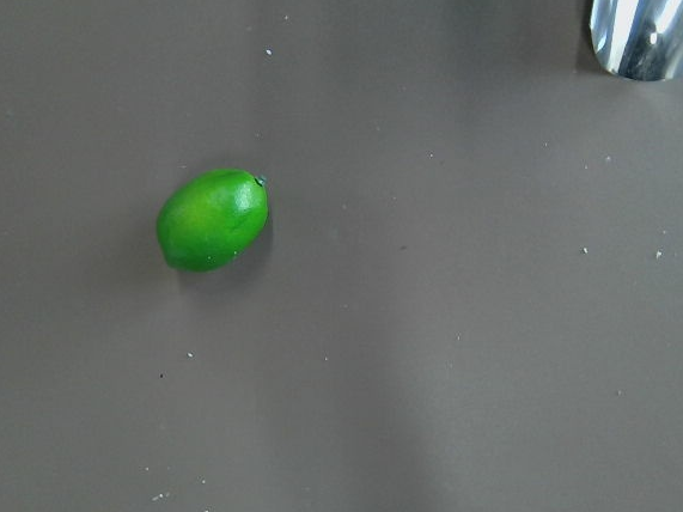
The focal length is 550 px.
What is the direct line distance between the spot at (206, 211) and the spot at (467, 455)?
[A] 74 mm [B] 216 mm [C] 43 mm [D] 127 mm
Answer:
B
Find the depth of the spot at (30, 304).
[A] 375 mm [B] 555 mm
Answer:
A
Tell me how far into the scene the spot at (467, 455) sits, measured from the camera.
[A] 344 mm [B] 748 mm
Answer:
A
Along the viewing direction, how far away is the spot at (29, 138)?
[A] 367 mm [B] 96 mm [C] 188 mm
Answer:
A
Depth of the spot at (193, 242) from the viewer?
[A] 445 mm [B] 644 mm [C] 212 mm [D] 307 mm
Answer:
D
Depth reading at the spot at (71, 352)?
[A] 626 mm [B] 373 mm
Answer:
B
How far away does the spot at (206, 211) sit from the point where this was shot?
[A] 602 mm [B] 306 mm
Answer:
B
